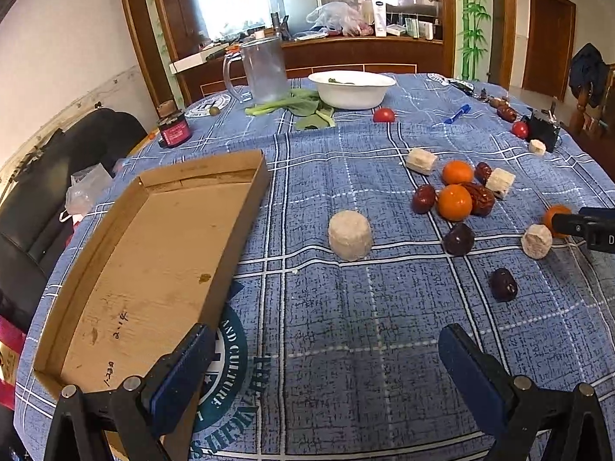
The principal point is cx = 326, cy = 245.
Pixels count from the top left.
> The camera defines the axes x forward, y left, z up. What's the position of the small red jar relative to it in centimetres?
(39.6, 28.5, 22.3)
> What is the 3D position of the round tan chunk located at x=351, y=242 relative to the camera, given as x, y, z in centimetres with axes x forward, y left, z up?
(19.4, -1.7, 0.4)
